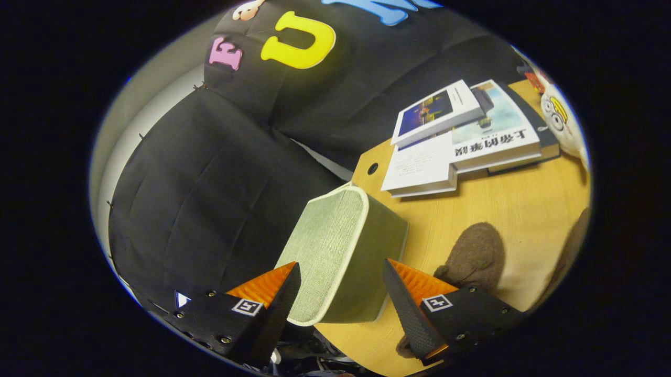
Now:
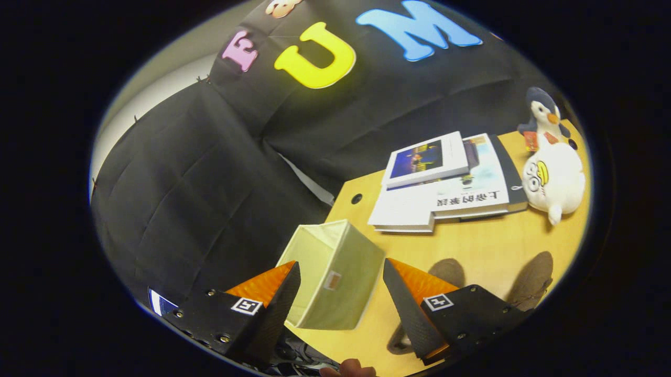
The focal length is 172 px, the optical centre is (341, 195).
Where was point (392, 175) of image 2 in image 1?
[401, 132]
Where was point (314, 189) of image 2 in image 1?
[334, 169]
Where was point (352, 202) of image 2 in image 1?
[368, 173]
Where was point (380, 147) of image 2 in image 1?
[388, 113]
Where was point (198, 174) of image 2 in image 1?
[213, 172]
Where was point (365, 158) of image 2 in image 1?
[376, 127]
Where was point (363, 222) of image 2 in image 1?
[379, 191]
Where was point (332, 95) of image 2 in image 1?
[325, 71]
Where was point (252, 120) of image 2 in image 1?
[257, 111]
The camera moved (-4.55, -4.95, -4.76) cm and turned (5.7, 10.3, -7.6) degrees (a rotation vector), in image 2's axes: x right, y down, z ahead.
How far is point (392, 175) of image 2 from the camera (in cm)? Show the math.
Match in image 1: (401, 132)
Lens distortion: too large to triangulate
Depth by eye ~ 44.7 cm
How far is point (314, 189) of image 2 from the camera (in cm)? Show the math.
Match in image 1: (334, 169)
Lens distortion: small
Corrected for the turn = (334, 169) rotated by (-5.7, -10.3, 7.6) degrees = (305, 183)
Shift in x = 305 - 314 = -9 px, too small to triangulate
Depth by eye ~ 118.0 cm
